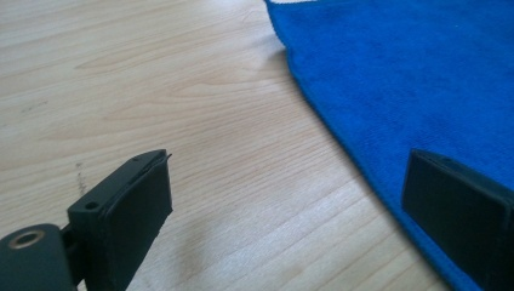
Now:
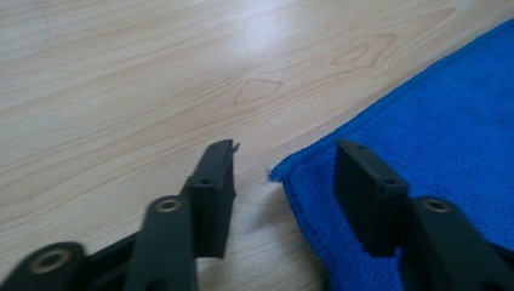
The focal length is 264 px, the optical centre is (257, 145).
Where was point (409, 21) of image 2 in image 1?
out of view
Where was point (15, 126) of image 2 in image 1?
[102, 32]
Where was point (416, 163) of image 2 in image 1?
[366, 54]
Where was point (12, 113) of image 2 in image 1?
[100, 26]
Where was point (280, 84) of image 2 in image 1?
hidden
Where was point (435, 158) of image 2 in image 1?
[381, 52]
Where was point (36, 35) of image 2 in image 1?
out of view
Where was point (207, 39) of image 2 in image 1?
out of view
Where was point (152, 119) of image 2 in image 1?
[186, 30]
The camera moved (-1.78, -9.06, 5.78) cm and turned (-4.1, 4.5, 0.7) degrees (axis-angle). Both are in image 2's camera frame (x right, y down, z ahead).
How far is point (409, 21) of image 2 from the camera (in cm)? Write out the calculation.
In image 1: out of view, so can't triangulate
Depth ≈ 19.8 cm
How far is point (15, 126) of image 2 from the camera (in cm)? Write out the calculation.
In image 1: (102, 32)
Lens distortion: small
With the camera's turn undone = (102, 32) rotated by (4.1, -4.5, -0.7) degrees = (65, 4)
Shift in y = 4 − 126 = -122 px
Pixels from centre = 4 − 145 = -141 px
Depth = (focal length × move down − pixels from centre × move ahead) ÷ shift = (264 × (-9.06) − (-141) × 5.78) ÷ (-122) = (-2391.84 − (-814.98)) ÷ (-122) = -1576.86 ÷ (-122) = 12.9 cm
